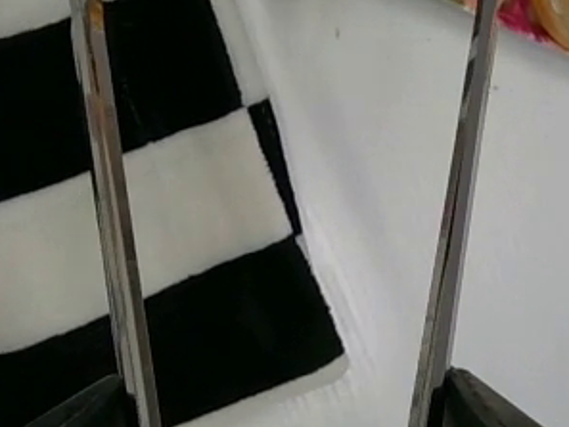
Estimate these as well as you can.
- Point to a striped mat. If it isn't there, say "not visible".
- (64, 112)
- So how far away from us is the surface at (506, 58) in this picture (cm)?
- Roughly 34.6 centimetres.
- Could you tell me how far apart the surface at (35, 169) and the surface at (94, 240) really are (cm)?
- Roughly 3.7 centimetres.
